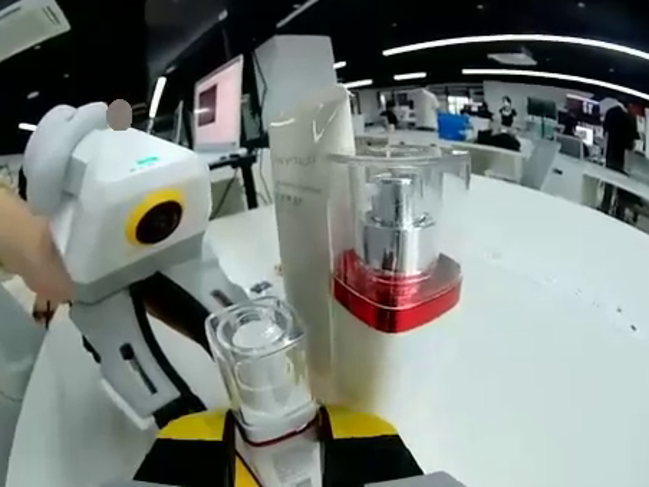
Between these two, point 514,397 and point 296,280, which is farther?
point 514,397

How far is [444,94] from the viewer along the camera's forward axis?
4903 millimetres

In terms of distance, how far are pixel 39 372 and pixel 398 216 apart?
1.218ft

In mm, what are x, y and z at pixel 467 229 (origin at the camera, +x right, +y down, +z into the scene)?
(248, -30, 486)

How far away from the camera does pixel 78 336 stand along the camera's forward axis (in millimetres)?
262

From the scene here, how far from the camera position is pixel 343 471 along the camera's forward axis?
0.063 meters

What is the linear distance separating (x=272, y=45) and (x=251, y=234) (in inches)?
180.97

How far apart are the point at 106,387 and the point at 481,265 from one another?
16.02 inches

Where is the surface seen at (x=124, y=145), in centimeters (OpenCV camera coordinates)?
(-7.6, -4.1, 9.6)

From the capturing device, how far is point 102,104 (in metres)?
0.101

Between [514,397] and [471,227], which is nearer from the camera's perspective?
[514,397]

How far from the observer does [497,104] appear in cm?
438.9

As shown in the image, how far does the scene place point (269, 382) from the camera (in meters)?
0.083

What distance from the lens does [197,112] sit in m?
0.860

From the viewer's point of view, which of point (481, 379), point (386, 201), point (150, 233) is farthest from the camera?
point (481, 379)

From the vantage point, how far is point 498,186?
0.813 metres

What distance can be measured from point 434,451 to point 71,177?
23.5cm
